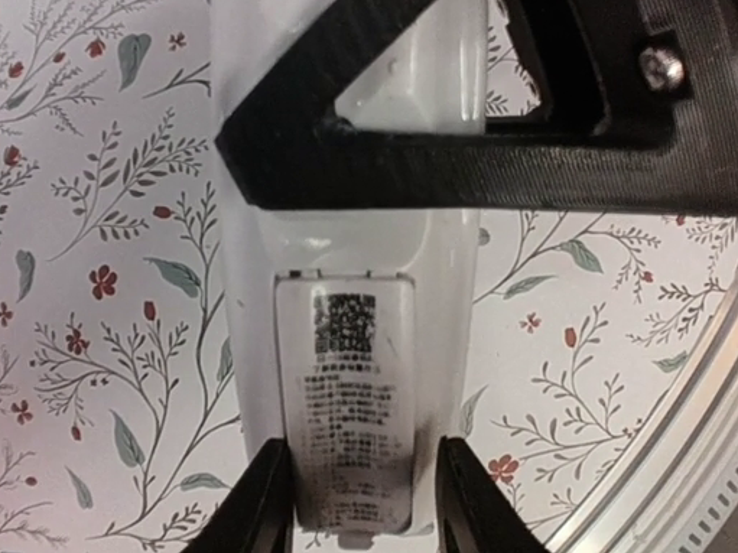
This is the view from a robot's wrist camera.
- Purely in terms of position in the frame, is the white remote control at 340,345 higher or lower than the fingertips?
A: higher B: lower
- A: higher
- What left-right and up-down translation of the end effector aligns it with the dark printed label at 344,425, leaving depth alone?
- 4 mm left, 12 mm up
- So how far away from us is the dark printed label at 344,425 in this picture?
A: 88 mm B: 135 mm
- A: 88 mm
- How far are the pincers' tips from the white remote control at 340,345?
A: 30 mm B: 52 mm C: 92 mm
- A: 30 mm
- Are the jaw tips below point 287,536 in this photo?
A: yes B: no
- B: no
